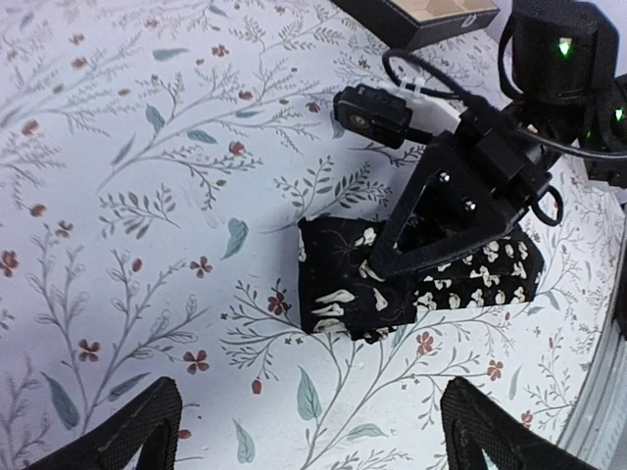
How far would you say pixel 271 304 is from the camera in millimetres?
191

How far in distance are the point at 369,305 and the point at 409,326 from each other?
62mm

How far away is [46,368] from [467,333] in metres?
0.279

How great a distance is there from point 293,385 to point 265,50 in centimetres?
27.2

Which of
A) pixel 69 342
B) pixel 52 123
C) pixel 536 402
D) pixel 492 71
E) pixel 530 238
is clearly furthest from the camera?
pixel 492 71

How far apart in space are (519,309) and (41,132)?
410 mm

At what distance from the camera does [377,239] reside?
0.173 m

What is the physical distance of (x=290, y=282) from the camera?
20.0 cm

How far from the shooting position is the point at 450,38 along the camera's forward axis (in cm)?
40.5

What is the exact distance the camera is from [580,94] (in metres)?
0.152

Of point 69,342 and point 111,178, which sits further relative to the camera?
point 111,178

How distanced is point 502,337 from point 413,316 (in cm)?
12.0

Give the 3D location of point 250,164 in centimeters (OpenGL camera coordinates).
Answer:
(-4.1, 4.5, -22.3)

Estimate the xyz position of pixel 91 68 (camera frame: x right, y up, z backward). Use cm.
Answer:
(-18.2, 13.5, -21.5)

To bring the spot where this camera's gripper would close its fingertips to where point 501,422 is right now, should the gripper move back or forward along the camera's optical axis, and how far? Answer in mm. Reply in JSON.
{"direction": "back", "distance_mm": 31}

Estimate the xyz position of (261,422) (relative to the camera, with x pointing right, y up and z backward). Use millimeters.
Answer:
(-27, -106, -163)

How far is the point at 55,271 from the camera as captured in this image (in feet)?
0.515

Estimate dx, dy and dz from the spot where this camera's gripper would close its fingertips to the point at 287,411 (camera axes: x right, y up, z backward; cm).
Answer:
(-1.3, -5.0, -7.5)

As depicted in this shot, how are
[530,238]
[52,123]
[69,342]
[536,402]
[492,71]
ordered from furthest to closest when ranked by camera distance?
[492,71], [530,238], [536,402], [52,123], [69,342]

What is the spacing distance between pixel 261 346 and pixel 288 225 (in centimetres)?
7.8

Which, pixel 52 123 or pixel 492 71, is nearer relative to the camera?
pixel 52 123

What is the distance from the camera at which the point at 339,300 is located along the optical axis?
168mm

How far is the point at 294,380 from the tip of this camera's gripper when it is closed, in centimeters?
9.1

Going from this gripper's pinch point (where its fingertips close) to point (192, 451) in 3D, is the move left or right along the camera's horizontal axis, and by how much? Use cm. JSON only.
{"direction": "left", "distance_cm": 6.4}

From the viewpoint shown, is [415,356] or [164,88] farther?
[164,88]

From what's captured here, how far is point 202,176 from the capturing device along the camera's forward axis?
20.9 cm

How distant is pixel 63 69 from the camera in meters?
0.207
